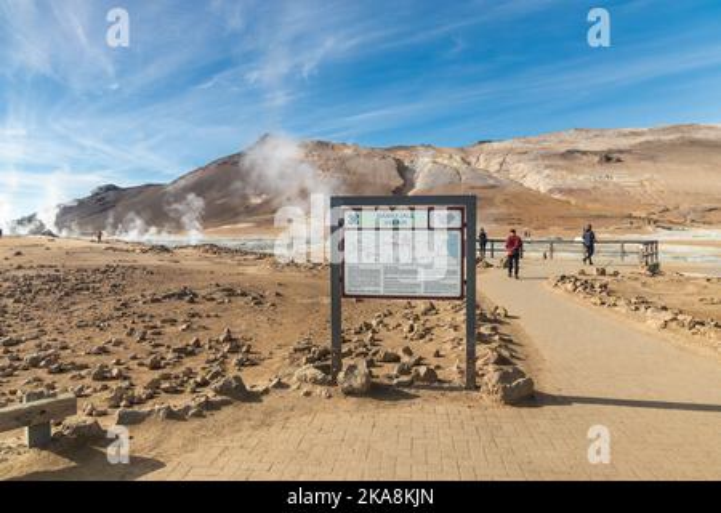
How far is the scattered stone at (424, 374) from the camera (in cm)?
860.2
